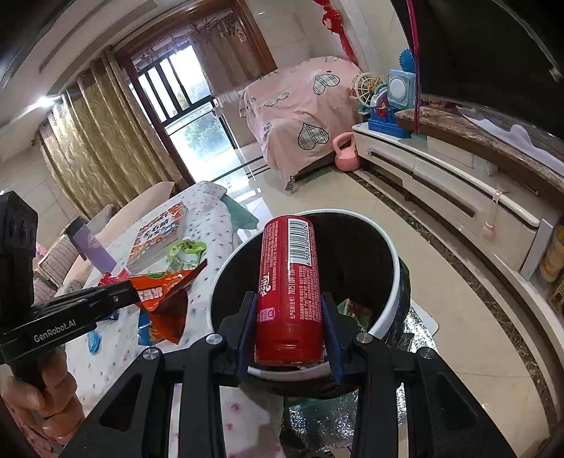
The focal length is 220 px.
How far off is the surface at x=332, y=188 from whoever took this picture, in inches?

50.8 inches

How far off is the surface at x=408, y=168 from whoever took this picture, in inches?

32.0 inches

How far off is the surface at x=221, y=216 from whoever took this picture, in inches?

17.7 inches

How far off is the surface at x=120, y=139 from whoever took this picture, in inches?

62.9 inches

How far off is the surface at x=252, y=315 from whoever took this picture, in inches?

3.8 inches

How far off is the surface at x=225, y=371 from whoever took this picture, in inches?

2.5 inches

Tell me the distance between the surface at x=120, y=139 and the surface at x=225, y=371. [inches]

101.4 inches

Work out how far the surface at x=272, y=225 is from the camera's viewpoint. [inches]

5.3 inches

